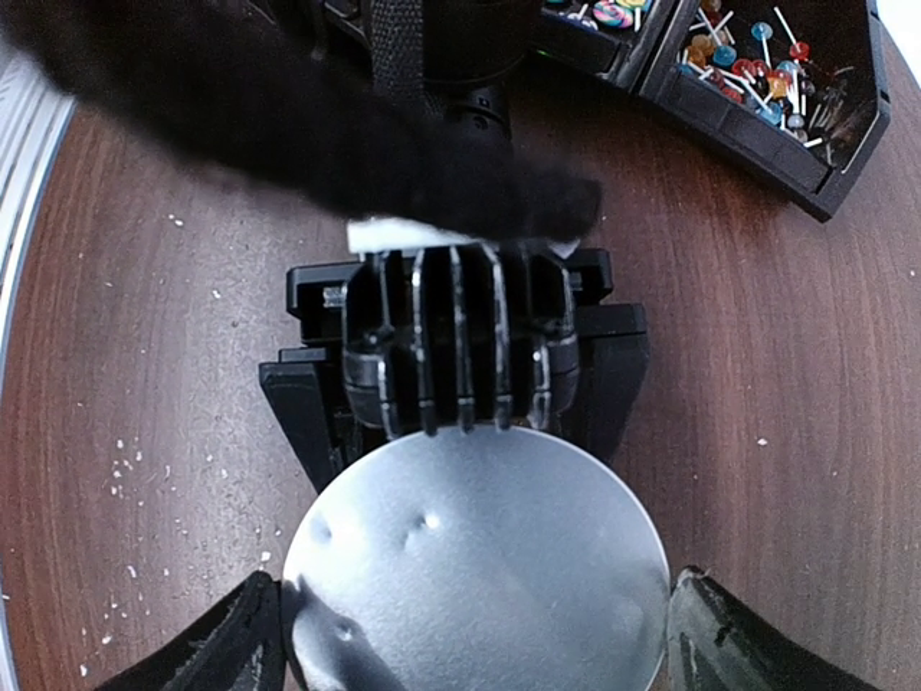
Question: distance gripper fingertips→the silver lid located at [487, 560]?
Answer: 0.013 metres in a straight line.

